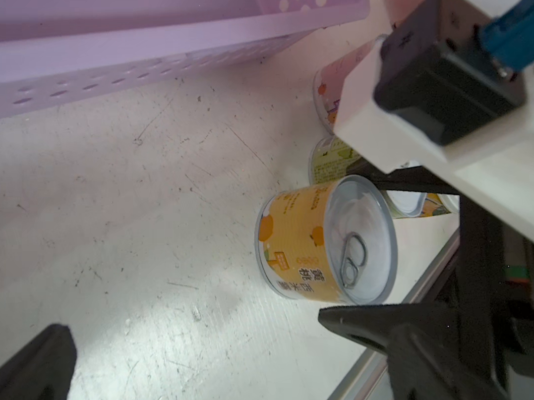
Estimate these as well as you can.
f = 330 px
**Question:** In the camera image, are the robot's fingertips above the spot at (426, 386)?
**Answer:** yes

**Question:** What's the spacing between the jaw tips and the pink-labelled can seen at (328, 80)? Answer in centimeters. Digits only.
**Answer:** 24.8

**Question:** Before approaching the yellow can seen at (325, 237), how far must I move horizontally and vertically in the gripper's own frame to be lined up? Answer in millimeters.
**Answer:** right 54 / down 35

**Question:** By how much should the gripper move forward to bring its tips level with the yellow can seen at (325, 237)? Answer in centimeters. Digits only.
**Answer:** 8.5

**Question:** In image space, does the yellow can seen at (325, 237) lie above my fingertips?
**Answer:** yes

